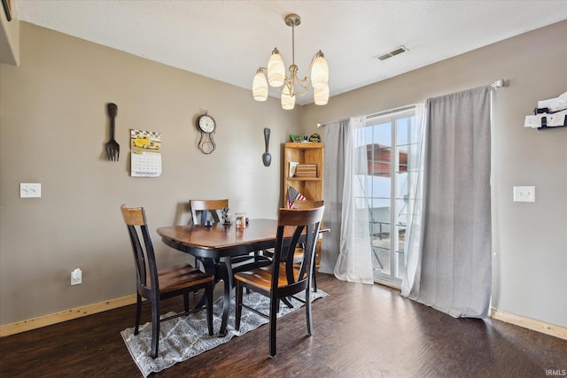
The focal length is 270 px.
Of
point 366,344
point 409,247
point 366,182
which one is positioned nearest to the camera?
point 366,344

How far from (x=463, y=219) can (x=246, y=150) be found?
8.39ft

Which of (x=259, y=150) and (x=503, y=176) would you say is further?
(x=259, y=150)

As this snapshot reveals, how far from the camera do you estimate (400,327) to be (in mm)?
2174

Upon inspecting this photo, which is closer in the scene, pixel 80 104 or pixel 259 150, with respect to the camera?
pixel 80 104

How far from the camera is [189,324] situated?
215 centimetres

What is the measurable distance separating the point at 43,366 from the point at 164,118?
2.23 metres

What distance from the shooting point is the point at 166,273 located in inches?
81.0

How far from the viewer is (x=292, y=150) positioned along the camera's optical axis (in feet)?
13.2

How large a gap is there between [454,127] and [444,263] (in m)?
1.29

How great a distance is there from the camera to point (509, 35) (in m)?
2.27

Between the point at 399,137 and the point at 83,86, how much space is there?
3.25m

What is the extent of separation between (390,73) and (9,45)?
3370 mm

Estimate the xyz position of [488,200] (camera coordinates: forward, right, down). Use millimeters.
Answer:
(2324, 1788, 100)

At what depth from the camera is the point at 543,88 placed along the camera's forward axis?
213cm

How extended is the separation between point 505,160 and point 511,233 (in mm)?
626

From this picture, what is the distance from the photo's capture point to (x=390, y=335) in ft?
6.77

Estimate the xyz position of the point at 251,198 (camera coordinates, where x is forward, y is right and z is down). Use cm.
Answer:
(363, -44, 13)

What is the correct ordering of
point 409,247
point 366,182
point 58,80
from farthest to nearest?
point 366,182 > point 409,247 > point 58,80

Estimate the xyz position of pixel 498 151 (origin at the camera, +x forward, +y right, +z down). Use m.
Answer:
(2.35, 1.90, -0.33)

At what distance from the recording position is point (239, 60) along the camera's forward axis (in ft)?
9.10

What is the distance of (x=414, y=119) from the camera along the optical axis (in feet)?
9.68

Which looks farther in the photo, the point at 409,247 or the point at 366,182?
the point at 366,182
